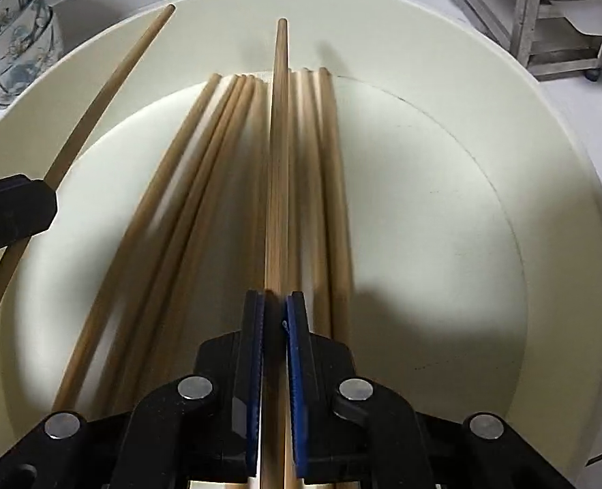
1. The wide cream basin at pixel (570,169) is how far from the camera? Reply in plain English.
Measured from the camera, the wide cream basin at pixel (570,169) is 11.7 cm away.
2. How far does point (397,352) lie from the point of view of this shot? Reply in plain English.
The image puts point (397,352) at a depth of 15.1 cm.
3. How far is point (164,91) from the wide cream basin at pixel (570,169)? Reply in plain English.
In the real scene, point (164,91) and the wide cream basin at pixel (570,169) are separated by 21.8 cm, point to point.
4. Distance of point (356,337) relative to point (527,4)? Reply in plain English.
Point (527,4) and point (356,337) sit about 18.9 cm from each other.
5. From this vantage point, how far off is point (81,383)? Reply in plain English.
The image puts point (81,383) at a depth of 16.2 cm.
